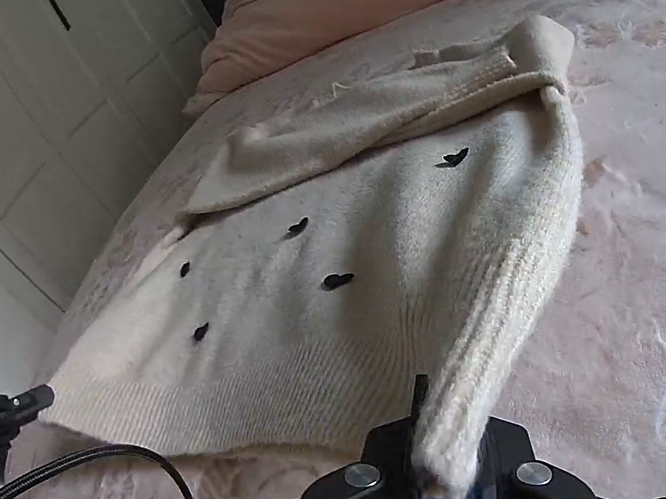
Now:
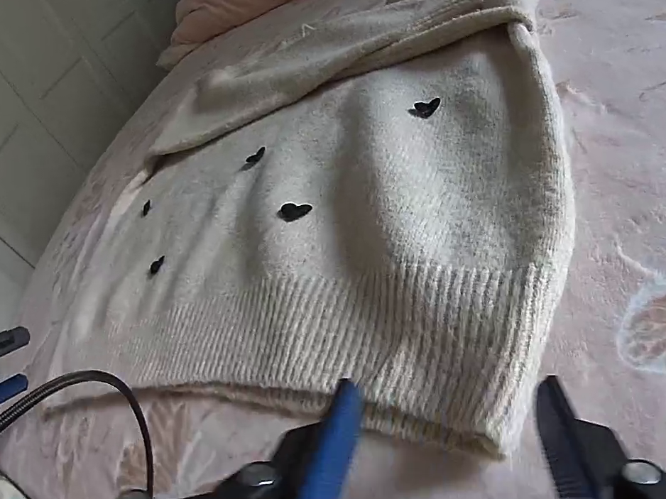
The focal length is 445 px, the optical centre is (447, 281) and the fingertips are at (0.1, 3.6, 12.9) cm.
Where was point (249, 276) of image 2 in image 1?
[291, 346]
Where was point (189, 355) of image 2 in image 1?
[236, 424]
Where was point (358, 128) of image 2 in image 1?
[402, 205]
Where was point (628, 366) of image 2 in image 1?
out of view
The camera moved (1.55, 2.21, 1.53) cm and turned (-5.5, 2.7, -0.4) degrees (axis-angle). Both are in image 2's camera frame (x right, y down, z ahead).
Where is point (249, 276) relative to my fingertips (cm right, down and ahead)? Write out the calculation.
Match in image 1: (291, 346)
Lens distortion: too large to triangulate
Estimated depth ≈ 25.1 cm
Right of the camera ≈ -12.0 cm
Down from the camera ≈ -0.3 cm
From the fingertips = (right, down, depth) − fingertips = (-12.0, -0.3, 25.1) − (0.1, 3.6, 12.9) = (-12.1, -3.9, 12.2) cm
Between the fingers? no
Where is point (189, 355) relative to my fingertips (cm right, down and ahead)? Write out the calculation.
Match in image 1: (236, 424)
Lens distortion: too large to triangulate
Estimated depth ≈ 23.3 cm
Right of the camera ≈ -15.6 cm
Down from the camera ≈ 4.5 cm
From the fingertips = (right, down, depth) − fingertips = (-15.6, 4.5, 23.3) − (0.1, 3.6, 12.9) = (-15.7, 0.9, 10.4) cm
Between the fingers? no
